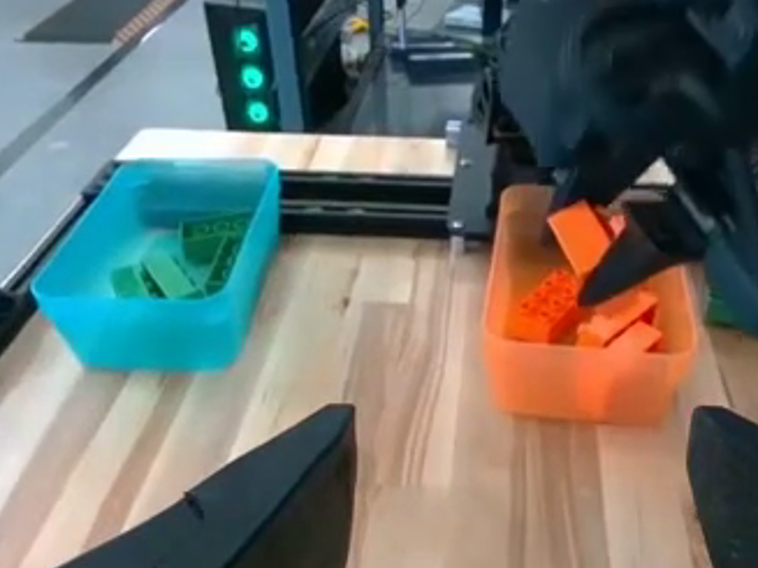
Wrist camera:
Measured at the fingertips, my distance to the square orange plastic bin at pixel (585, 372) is 33.8 cm.
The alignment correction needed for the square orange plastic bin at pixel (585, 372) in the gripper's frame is 5.7 cm right and 12.8 cm down.
